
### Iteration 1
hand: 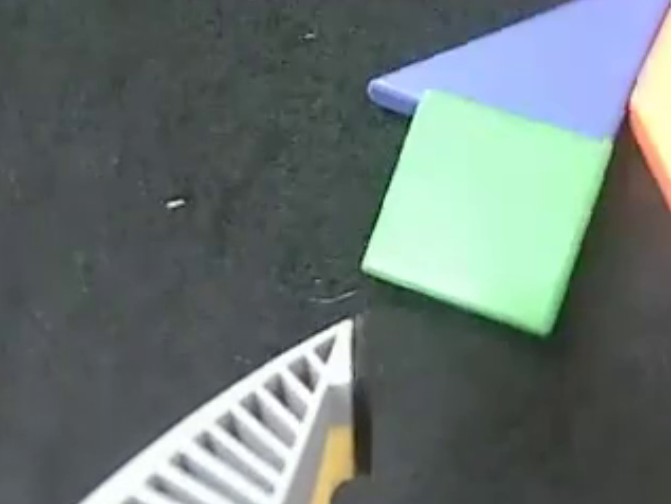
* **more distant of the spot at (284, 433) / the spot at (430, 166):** The spot at (430, 166)
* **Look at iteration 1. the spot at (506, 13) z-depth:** 189 mm

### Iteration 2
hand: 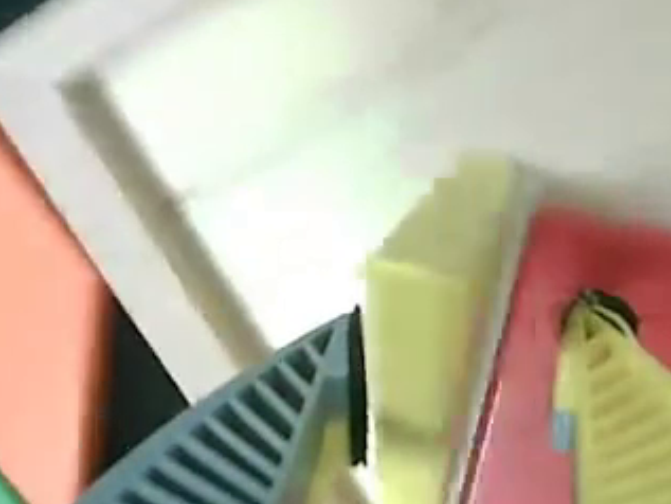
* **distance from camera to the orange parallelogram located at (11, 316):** 150 mm
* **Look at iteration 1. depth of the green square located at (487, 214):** 161 mm
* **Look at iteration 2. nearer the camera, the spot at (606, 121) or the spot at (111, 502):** The spot at (111, 502)
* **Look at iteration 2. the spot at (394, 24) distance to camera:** 134 mm
